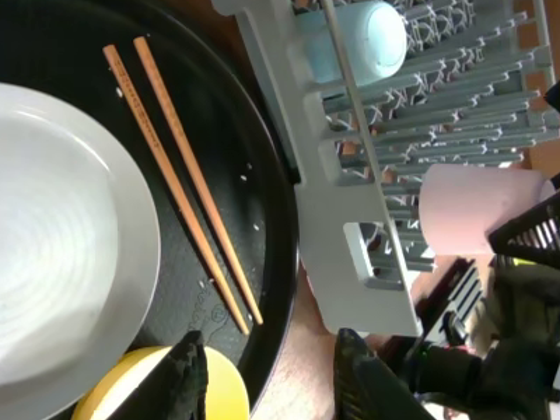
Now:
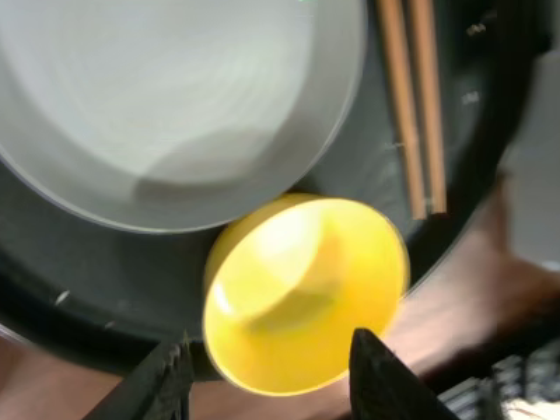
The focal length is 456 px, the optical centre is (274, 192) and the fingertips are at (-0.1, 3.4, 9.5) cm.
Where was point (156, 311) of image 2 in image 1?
out of view
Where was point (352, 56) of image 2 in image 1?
[152, 228]
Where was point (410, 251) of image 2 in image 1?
[245, 371]
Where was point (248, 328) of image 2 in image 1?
out of view
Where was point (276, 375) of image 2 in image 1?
out of view
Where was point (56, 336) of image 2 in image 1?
out of view
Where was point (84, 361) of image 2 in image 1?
out of view
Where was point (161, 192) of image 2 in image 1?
[3, 393]
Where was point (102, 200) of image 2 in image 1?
out of view
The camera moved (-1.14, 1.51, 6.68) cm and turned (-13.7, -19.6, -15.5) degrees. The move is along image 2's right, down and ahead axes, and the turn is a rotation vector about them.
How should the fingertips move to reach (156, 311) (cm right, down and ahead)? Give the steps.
Same point in image 1: out of view, so can't triangulate
Depth by eye ≈ 27.0 cm
Right of the camera = (x − centre x) × depth ÷ focal length = (156 − 274) × 27.0 ÷ 456 = -7.0 cm
Down from the camera = (y − centre y) × depth ÷ focal length = (311 − 192) × 27.0 ÷ 456 = 7.0 cm
From the fingertips = (right, down, depth) − fingertips = (-7.0, 7.0, 27.0) − (-0.1, 3.4, 9.5) = (-6.9, 3.6, 17.5) cm
Between the fingers? no
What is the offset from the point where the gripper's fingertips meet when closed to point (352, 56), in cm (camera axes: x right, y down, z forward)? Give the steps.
Same point in image 1: (152, 228)
Lens distortion: small
Without the rotation = (152, 228) rotated by (13.7, 19.6, 15.5) degrees = (319, 107)
Parallax in y = 107 − 56 = 51 px
Pixels from centre = 107 − 192 = -85 px
Depth = (focal length × move down − pixels from centre × move ahead) ÷ parallax = (456 × 1.51 − (-85) × 6.68) ÷ 51 = (688.56 − (-567.8)) ÷ 51 = 1256.36 ÷ 51 = 24.6 cm
Right of the camera = (x − centre x) × depth ÷ focal length = (352 − 274) × 24.6 ÷ 456 = 4.2 cm
Down from the camera = (y − centre y) × depth ÷ focal length = (56 − 192) × 24.6 ÷ 456 = -7.3 cm
From the fingertips = (right, down, depth) − fingertips = (4.2, -7.3, 24.6) − (-0.1, 3.4, 9.5) = (4.3, -10.7, 15.1) cm
Between the fingers? no
